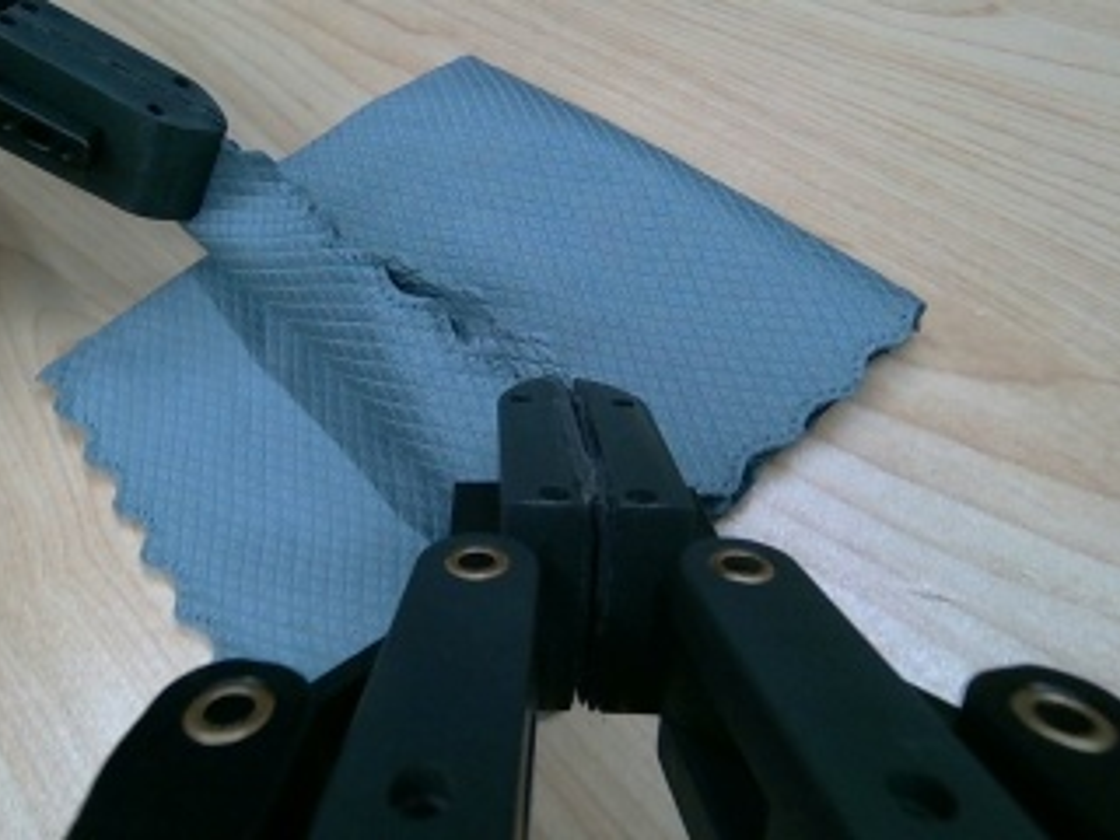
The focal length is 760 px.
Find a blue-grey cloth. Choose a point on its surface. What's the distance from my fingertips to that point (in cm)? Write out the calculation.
Where the fingertips would meet: pixel (562, 464), depth ≈ 11.2 cm
Blue-grey cloth: pixel (481, 246), depth ≈ 15.2 cm
Ahead = object depth − fingertip depth = 15.2 − 11.2 = 4.0 cm
Right of the fingertips ≈ -1.3 cm
Down from the fingertips ≈ -4.1 cm
Total distance = √(ahead² + right² + down²) = √(4.0² + (-1.3)² + (-4.1)²) = 5.9 cm
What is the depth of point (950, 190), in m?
0.162
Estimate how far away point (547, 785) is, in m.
0.108
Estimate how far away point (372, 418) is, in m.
0.131
